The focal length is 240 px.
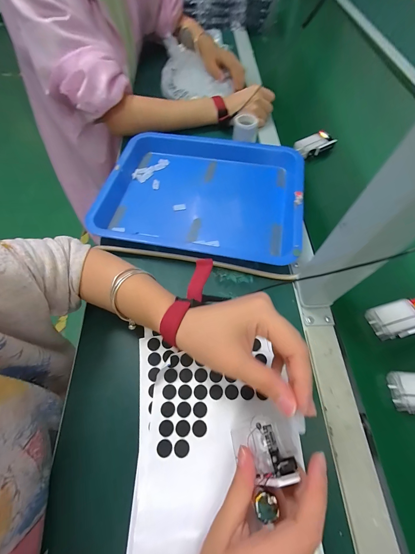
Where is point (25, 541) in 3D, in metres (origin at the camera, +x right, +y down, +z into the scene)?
(-0.149, 0.217, 0.200)

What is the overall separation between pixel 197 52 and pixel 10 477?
2.759 feet

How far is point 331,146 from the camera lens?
489 mm

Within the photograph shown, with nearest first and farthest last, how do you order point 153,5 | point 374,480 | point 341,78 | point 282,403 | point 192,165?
point 282,403, point 374,480, point 192,165, point 153,5, point 341,78

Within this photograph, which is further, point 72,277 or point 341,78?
point 341,78

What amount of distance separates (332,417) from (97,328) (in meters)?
0.303

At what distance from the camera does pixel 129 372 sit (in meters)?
0.307

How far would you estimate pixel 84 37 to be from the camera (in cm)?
42.1

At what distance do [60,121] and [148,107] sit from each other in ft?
0.765

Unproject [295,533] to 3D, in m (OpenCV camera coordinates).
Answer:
(0.051, 0.149, 0.141)

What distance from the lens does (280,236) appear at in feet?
1.219

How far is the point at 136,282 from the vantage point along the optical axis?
24.9 cm

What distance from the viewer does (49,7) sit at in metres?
0.394

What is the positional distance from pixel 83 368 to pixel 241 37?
1100 mm

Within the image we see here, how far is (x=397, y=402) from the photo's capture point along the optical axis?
27.0 centimetres

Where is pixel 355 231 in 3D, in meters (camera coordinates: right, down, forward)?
(0.138, -0.042, 0.222)

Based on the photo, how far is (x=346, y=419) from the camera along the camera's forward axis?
27.0cm

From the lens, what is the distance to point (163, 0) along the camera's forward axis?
630 mm

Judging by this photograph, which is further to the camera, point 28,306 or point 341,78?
point 341,78

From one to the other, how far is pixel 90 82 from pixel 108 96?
0.035 m

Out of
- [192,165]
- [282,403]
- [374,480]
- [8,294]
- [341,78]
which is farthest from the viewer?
[341,78]

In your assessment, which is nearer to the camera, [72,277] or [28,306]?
[28,306]

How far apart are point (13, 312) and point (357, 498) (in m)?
0.377
